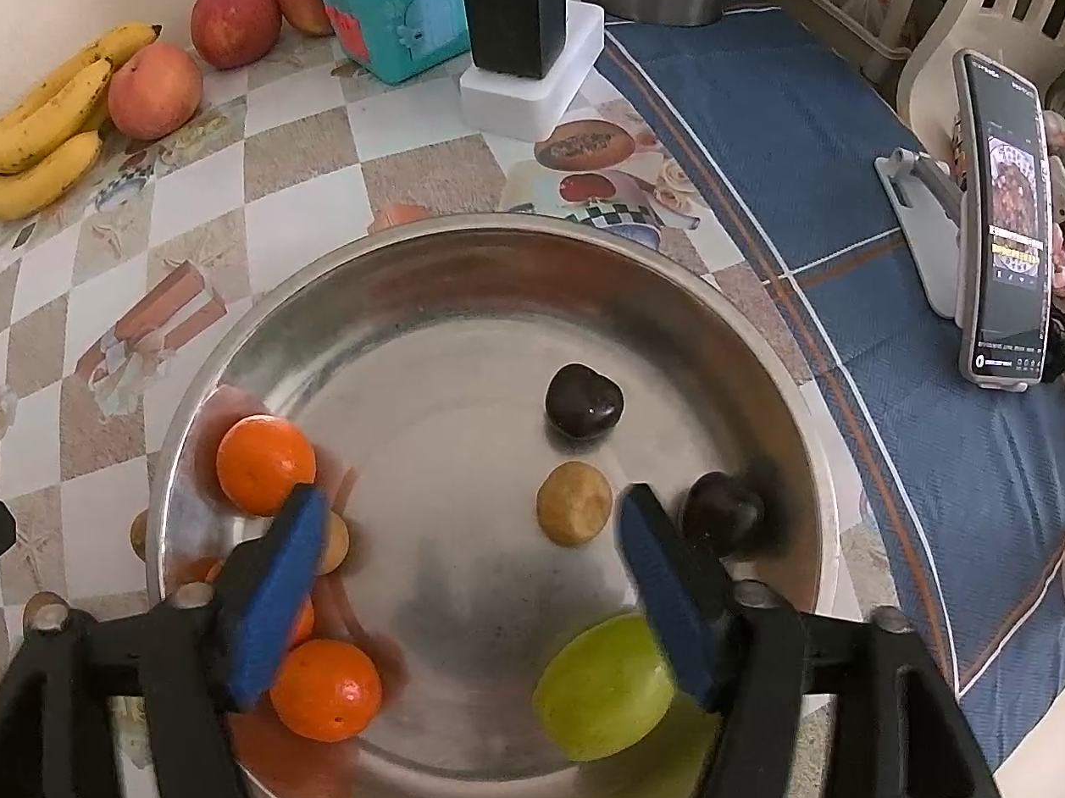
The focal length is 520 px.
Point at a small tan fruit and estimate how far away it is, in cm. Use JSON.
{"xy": [574, 502], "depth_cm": 15.6}
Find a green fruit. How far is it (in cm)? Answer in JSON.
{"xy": [602, 687], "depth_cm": 12.0}
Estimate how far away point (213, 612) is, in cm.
6.9
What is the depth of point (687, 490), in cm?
17.2
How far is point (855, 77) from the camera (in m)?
0.265
